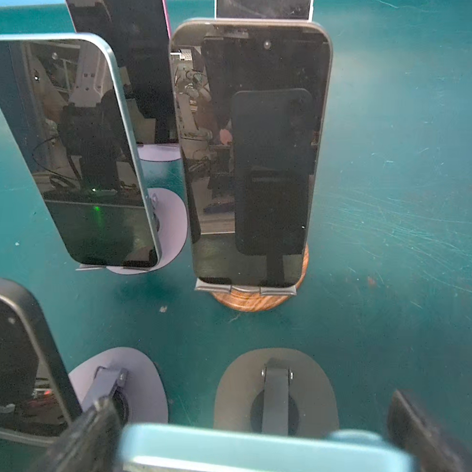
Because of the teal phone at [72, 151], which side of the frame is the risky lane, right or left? Left.
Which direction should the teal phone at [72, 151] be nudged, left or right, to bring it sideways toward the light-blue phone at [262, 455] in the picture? Right.
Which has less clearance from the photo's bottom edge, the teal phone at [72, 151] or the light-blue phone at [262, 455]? The light-blue phone.
